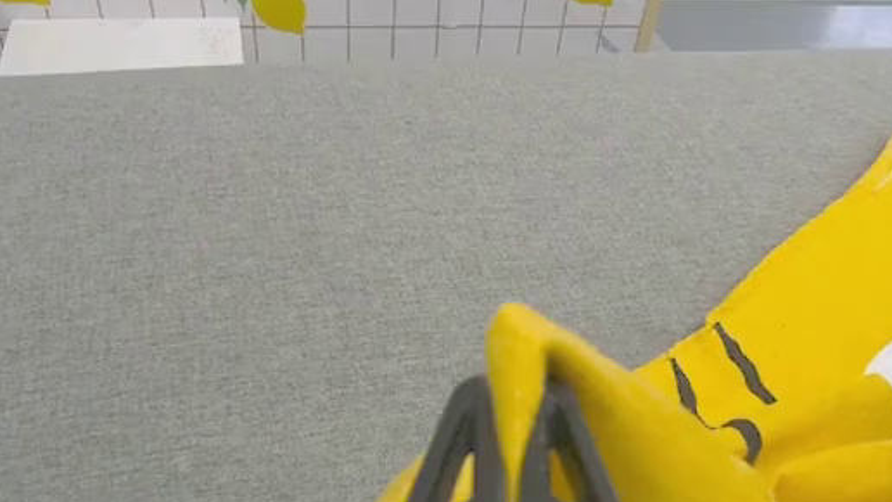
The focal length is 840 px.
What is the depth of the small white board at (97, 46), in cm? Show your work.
Real span ≈ 22.4 cm
Edge pixels: (4, 47), (240, 45)
Apparent span = √((240 - 4)² + (47 - 45)²) = 236 px
Distance from the camera = focal length · real span / apparent span = 840 · 22.4 / 236 = 79.7 cm
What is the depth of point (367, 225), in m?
0.32
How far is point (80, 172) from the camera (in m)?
0.33
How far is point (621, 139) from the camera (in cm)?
38.8
